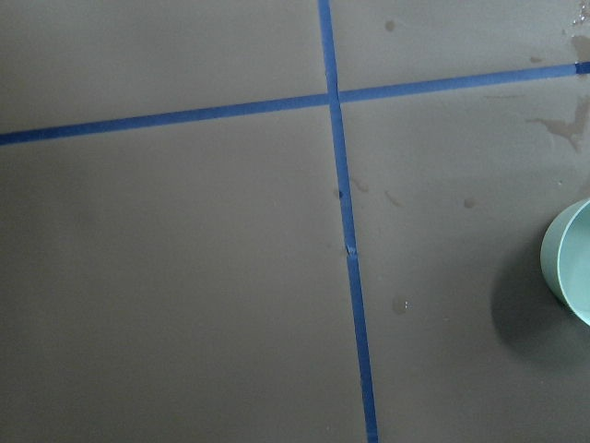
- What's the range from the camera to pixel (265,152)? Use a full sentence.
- From where the picture was taken, pixel (265,152) is about 37.2 centimeters away.
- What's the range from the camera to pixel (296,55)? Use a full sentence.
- From where the picture was taken, pixel (296,55) is about 36.9 centimeters away.
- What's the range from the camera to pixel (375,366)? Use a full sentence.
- From where the picture was taken, pixel (375,366) is about 38.0 centimeters away.
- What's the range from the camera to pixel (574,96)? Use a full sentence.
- From where the picture was taken, pixel (574,96) is about 37.1 centimeters away.
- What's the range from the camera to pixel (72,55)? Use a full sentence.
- From where the picture was taken, pixel (72,55) is about 36.8 centimeters away.
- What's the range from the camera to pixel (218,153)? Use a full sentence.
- From where the picture was taken, pixel (218,153) is about 37.2 centimeters away.
